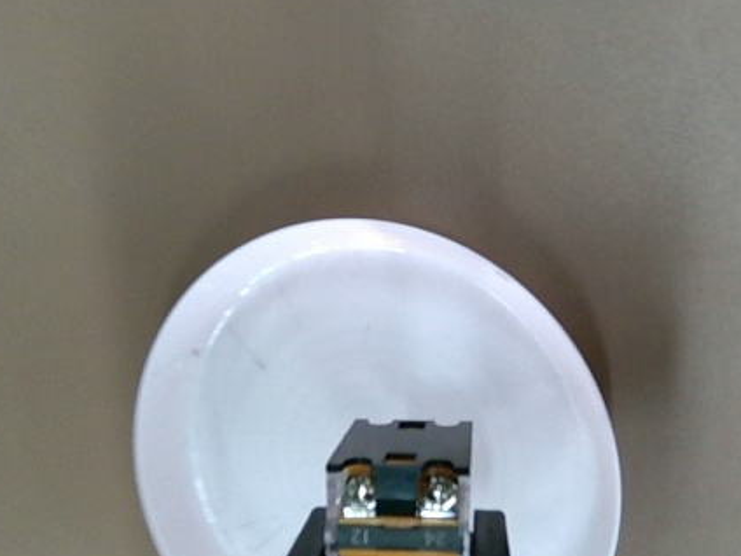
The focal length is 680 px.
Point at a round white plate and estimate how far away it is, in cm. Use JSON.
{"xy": [329, 324], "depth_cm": 24.5}
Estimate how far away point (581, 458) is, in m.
0.231
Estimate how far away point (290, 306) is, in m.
0.247
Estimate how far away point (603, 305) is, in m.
0.232
